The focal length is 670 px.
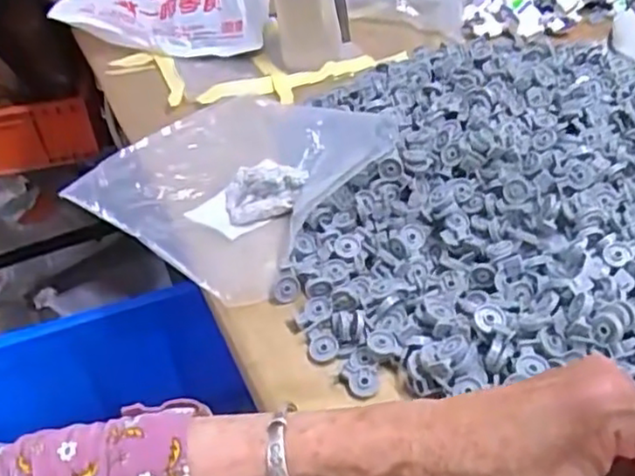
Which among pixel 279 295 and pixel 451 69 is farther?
pixel 451 69

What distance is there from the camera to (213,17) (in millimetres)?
760

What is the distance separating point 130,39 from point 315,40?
0.21 meters

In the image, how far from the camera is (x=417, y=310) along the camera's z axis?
0.45 meters

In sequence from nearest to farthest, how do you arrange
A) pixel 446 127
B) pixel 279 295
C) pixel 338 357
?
pixel 338 357 → pixel 279 295 → pixel 446 127

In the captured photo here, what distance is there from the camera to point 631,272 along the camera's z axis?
1.372 ft

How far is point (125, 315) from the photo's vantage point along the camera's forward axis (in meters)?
0.79

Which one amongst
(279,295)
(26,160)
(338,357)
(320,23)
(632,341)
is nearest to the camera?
(632,341)

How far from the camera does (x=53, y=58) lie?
115.6 cm

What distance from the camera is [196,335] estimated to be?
2.651 ft

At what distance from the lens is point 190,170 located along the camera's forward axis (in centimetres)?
59.6

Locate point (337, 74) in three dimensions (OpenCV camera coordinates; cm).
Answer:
(2.3, -17.6, 72.7)

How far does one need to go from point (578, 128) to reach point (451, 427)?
0.35 m

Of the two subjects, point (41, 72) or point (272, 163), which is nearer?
point (272, 163)

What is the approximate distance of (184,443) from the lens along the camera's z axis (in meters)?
0.31

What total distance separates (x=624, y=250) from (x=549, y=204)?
6.6 cm

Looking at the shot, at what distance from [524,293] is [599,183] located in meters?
0.11

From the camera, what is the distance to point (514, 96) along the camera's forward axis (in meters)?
0.57

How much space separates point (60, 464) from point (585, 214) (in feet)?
1.18

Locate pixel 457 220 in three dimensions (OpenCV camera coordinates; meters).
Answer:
(0.107, -0.013, 0.504)

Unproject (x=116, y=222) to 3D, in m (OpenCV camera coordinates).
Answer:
(-0.158, -0.012, 0.547)

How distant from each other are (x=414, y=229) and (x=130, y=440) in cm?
26.1

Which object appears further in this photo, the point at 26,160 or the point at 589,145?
the point at 26,160
